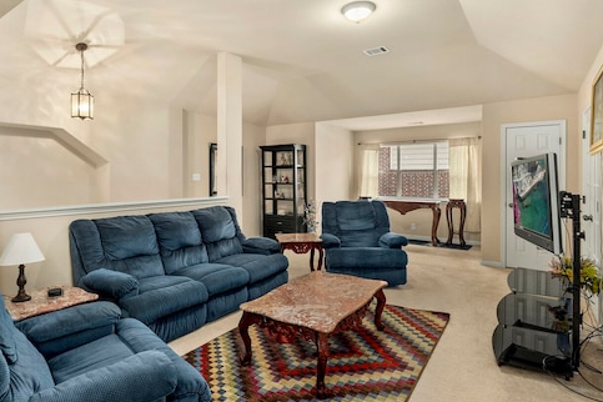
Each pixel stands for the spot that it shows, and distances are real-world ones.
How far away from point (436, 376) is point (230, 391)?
1.28 meters

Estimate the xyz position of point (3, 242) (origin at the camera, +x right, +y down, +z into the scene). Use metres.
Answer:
(-2.08, 0.29, 2.44)

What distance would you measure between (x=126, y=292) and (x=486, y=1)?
3.45m

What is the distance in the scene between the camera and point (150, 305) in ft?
8.47

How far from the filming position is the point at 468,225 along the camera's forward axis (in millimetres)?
7302

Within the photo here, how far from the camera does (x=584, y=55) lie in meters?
3.52

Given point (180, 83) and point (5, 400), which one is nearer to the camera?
point (5, 400)

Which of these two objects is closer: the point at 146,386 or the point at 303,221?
the point at 146,386

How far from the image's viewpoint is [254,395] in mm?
2187

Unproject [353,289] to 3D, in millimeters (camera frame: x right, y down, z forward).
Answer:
(390, 672, 2980)

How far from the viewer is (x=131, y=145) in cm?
491

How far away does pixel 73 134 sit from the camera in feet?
14.3

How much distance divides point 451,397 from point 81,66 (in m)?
4.61

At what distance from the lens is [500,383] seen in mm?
2451

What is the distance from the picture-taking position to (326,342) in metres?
2.22

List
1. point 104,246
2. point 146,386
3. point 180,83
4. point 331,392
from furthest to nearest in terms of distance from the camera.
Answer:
point 180,83 > point 104,246 > point 331,392 > point 146,386

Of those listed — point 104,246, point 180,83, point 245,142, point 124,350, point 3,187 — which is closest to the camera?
point 124,350

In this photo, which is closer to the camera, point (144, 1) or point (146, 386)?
point (146, 386)

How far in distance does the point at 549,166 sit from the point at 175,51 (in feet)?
12.3

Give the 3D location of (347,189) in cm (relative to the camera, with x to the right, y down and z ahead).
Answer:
(95, -27, 809)

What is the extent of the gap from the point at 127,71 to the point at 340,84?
2.99 metres

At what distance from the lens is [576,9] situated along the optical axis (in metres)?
2.71

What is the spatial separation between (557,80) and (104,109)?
5542 millimetres
